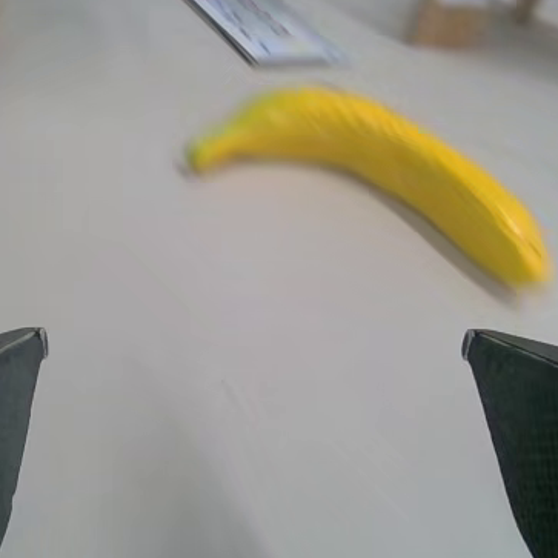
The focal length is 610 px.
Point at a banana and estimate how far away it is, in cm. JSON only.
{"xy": [315, 125], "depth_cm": 26.6}
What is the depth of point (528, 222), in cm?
23.6
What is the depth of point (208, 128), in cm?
30.1
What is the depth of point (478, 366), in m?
0.10
